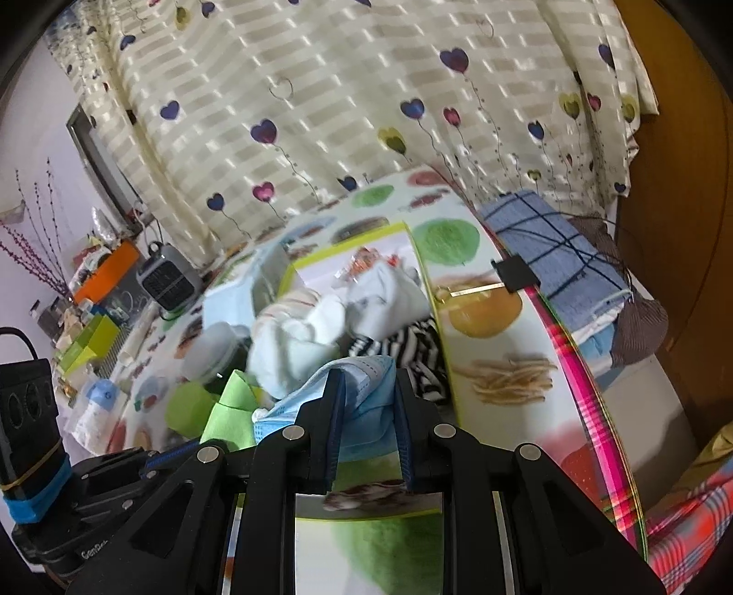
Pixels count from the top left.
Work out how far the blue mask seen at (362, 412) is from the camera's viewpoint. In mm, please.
The blue mask seen at (362, 412) is at a depth of 104 millimeters.

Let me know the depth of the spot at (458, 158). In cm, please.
The spot at (458, 158) has a depth from the camera of 52.6 centimeters.

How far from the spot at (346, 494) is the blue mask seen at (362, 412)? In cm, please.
The direct distance between the blue mask seen at (362, 412) and the spot at (346, 494) works out to 5.7 centimeters.

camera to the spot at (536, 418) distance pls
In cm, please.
The spot at (536, 418) appears at a camera distance of 14.1 centimeters.

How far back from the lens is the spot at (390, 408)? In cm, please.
The estimated depth of the spot at (390, 408) from the camera is 10.9 centimeters.

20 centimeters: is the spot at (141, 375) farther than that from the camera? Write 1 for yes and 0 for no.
1

